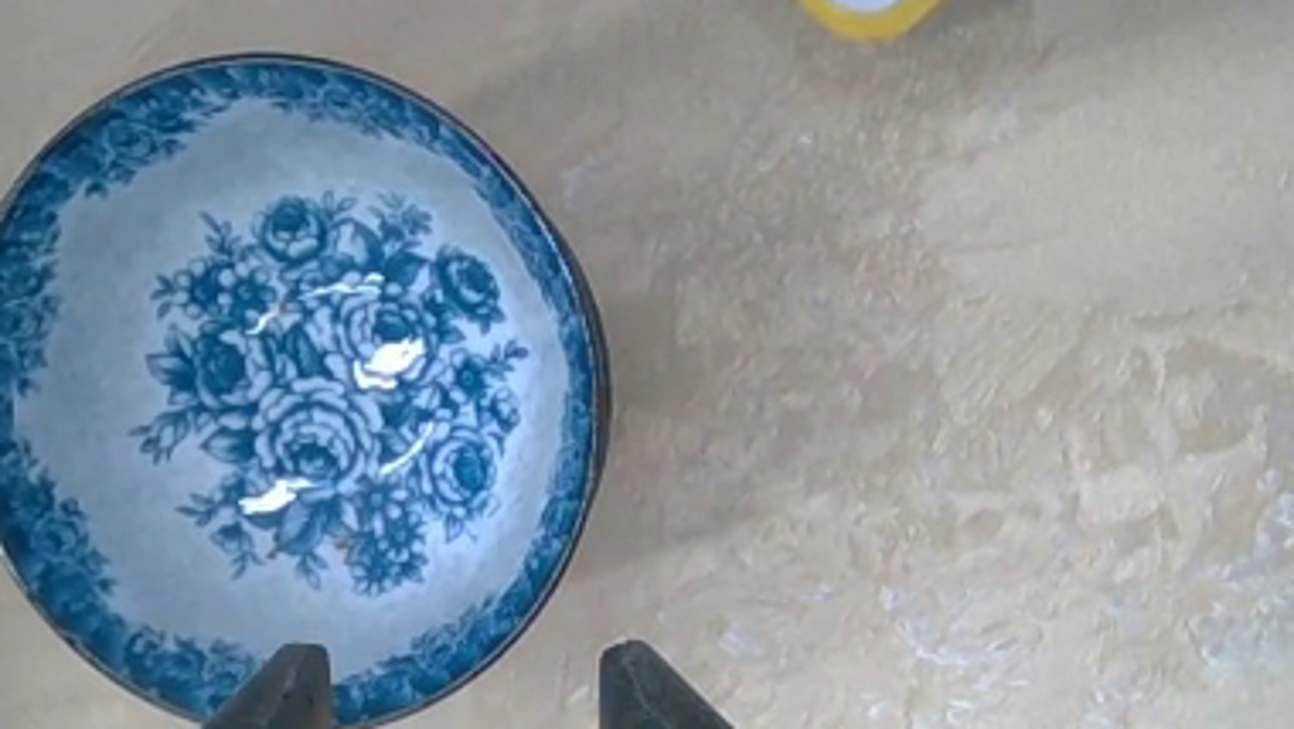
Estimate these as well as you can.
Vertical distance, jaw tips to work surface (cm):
18.2
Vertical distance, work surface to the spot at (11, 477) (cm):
9.9
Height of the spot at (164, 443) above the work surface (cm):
6.8
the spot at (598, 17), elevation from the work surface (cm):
0.0
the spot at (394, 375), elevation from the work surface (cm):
5.9
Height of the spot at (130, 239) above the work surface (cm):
8.3
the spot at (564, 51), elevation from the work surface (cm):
0.0
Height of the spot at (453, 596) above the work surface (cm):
7.6
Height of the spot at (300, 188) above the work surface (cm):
7.4
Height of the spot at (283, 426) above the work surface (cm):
5.9
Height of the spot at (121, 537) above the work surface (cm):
8.2
